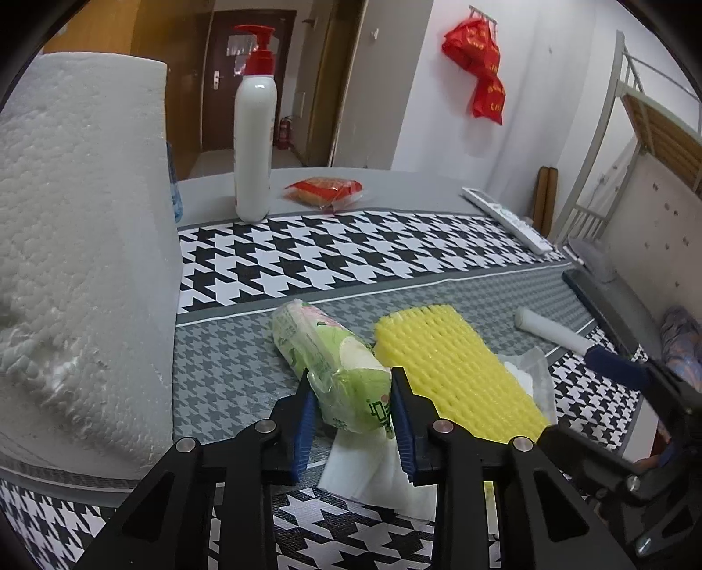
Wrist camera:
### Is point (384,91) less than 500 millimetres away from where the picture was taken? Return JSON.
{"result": false}

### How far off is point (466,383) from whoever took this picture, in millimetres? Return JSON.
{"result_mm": 131}

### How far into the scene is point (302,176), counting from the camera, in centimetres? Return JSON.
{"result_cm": 35.8}

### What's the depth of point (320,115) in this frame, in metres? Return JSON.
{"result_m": 2.097}

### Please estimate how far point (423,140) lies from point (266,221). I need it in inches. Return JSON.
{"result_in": 49.2}

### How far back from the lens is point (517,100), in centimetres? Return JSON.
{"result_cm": 105.7}

